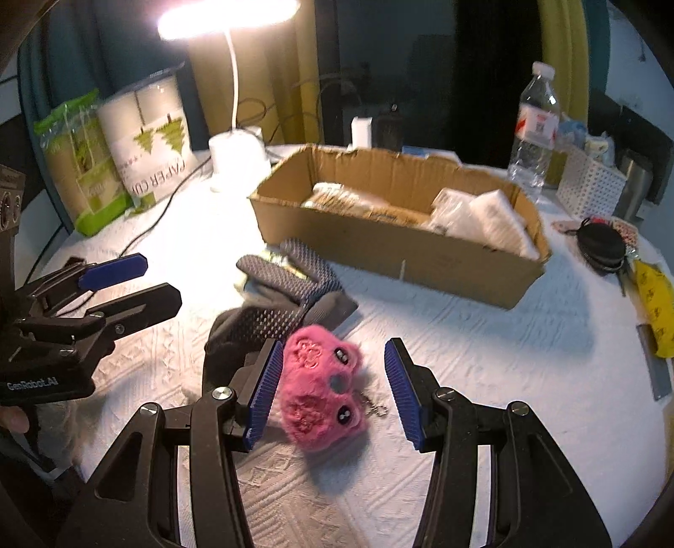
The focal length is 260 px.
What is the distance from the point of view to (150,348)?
0.184m

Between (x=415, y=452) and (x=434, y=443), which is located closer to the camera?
(x=434, y=443)

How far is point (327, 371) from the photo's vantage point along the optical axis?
13.7 centimetres

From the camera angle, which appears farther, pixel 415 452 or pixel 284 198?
pixel 284 198

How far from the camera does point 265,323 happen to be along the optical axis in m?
0.156

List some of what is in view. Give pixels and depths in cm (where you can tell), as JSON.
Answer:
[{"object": "pink fluffy plush keychain", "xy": [322, 388], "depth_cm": 13.0}, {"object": "cardboard box", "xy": [400, 249], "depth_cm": 19.2}, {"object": "water bottle", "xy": [535, 127]}]

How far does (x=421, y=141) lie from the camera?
0.731m

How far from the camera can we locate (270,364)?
0.100 m

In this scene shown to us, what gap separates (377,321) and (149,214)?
387mm

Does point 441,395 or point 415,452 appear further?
point 415,452

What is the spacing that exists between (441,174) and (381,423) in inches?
9.64

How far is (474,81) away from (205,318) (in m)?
0.930

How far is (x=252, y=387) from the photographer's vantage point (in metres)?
0.081

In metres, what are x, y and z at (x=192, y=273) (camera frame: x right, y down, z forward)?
(-0.147, -0.002, 0.245)

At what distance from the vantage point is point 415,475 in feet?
0.384

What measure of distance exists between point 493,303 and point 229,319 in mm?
209

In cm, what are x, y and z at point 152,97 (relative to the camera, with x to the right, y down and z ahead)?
(-27.5, -27.3, 25.2)

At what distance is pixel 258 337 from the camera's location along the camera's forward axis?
155 mm
